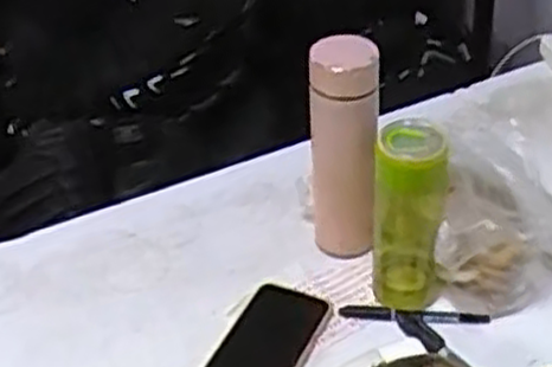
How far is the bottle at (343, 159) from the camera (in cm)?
88.5
